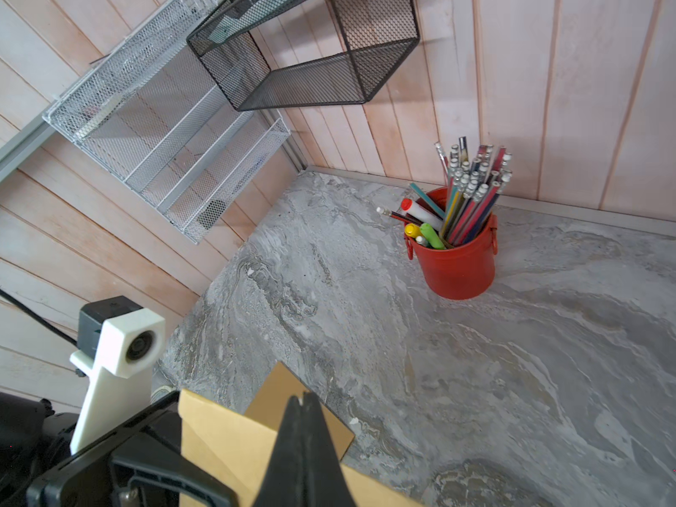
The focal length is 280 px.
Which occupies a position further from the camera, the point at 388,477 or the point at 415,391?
the point at 415,391

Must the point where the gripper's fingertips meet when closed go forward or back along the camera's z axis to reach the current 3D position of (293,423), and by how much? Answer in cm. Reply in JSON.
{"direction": "back", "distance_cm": 1.7}

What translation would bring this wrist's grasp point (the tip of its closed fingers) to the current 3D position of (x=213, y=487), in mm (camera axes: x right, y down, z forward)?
(-58, 70, 54)

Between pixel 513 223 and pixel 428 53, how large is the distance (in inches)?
10.16

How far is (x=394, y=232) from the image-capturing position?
1.760ft

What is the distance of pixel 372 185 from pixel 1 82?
66.8 centimetres

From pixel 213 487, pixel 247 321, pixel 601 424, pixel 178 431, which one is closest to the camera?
pixel 213 487

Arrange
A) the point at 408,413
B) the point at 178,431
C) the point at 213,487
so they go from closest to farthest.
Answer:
the point at 213,487
the point at 178,431
the point at 408,413

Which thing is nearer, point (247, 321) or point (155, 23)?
point (155, 23)

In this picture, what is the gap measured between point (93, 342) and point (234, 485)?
4.60 inches

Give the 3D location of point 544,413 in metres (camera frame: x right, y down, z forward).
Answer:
(0.211, 0.155, 0.324)

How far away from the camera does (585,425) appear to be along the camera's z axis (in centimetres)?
30.8

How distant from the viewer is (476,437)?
1.095 feet

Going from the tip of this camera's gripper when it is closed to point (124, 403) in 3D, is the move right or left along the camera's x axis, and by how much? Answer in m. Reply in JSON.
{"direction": "left", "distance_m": 0.133}

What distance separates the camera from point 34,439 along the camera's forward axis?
16.9cm

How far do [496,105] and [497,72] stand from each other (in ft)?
0.13

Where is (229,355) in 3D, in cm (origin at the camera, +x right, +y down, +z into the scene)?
(-22.0, 19.0, 54.8)

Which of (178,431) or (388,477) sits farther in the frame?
(388,477)

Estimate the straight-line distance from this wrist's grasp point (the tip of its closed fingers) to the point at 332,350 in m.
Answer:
0.38

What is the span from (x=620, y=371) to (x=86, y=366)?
18.32 inches

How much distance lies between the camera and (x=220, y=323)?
23.99 inches

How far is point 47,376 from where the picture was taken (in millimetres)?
528

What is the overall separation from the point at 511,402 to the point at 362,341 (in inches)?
7.45

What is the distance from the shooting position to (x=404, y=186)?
58.8 centimetres

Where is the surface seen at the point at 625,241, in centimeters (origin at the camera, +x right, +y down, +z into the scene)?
(33.7, -1.4, 38.1)

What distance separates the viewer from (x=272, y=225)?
28.60 inches

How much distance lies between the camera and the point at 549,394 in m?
0.33
